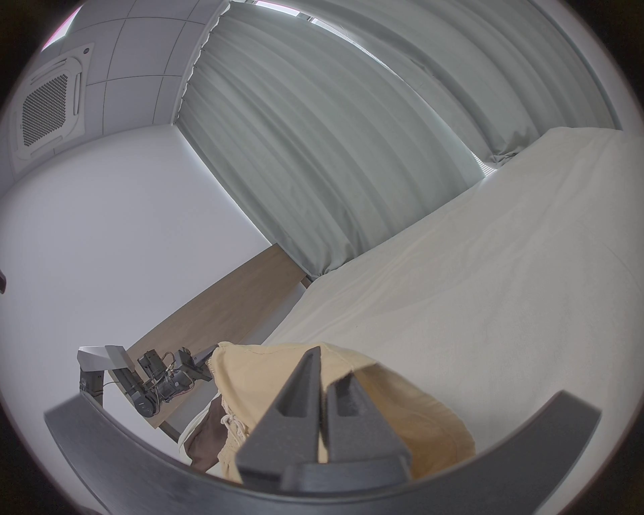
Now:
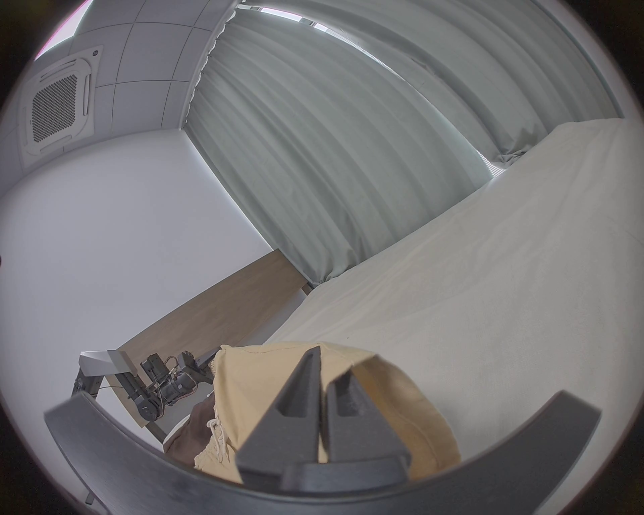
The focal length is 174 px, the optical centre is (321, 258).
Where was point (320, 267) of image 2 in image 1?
[319, 260]
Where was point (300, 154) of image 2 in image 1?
[298, 151]
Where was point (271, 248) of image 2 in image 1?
[269, 243]
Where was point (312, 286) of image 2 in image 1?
[311, 279]
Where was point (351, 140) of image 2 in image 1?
[349, 138]
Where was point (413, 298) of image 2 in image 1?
[412, 291]
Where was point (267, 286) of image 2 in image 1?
[268, 281]
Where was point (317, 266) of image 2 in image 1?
[316, 259]
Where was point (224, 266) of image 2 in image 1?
[225, 262]
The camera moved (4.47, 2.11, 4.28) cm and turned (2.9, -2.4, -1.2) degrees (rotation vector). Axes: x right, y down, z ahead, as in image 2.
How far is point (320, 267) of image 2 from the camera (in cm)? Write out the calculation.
In image 1: (319, 260)
Lens distortion: small
With the camera's turn undone = (319, 260) rotated by (-2.9, 2.4, 1.2) degrees = (326, 269)
Shift in x = 326 − 320 = 6 px, too small to triangulate
Depth by eye ≈ 135.7 cm
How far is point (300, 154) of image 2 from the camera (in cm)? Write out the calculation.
In image 1: (298, 151)
Lens distortion: too large to triangulate
Depth by eye ≈ 104.8 cm
